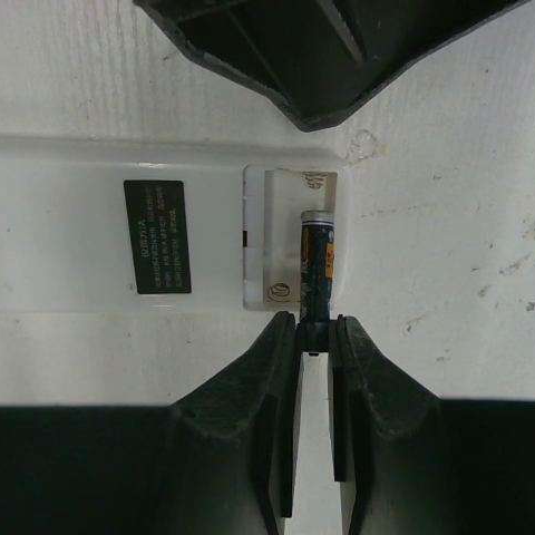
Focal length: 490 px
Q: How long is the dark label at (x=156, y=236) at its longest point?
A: close to 1.4 inches
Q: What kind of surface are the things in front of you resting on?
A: A scuffed, whitish flat surface
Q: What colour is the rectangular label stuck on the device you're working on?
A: Black or very dark
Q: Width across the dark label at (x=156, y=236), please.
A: It's about 0.7 inches across.
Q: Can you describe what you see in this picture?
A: My dark gripper fingers are holding a small battery at the open battery compartment of a white device that looks like a remote control, with a black object at the top of the view.
